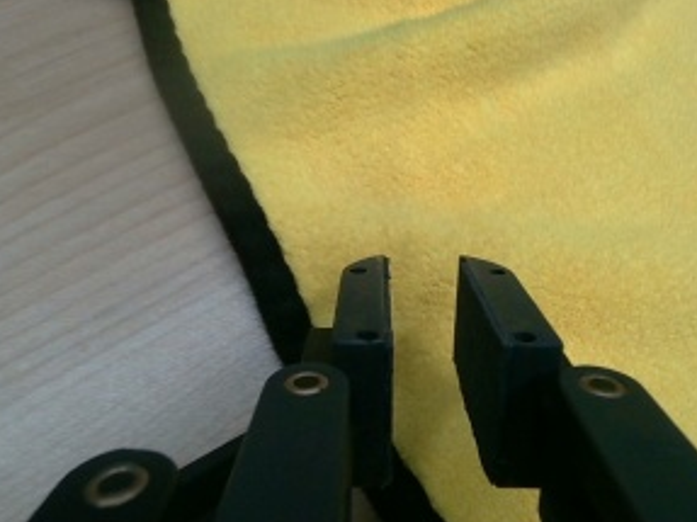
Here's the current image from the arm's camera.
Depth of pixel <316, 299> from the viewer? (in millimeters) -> 116
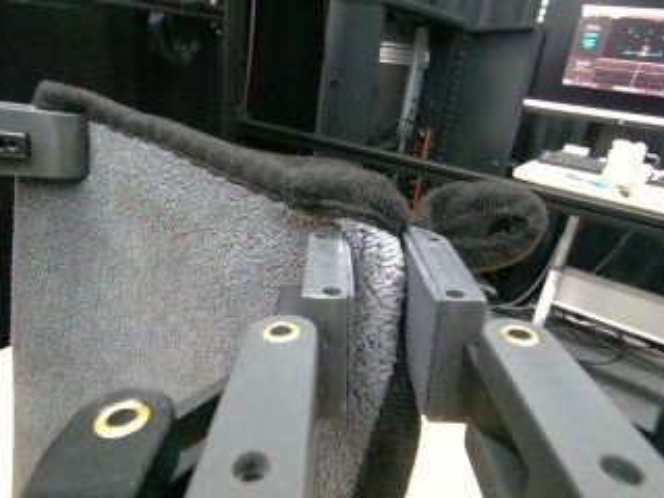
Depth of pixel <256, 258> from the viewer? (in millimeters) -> 120
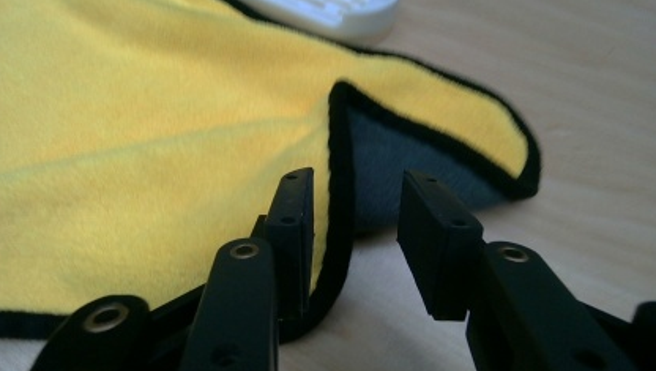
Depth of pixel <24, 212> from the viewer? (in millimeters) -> 142
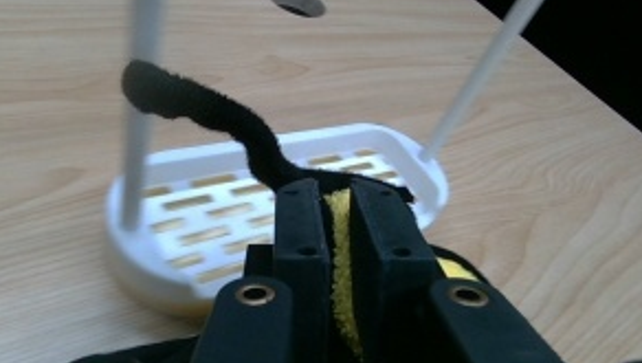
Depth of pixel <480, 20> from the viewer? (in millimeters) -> 510
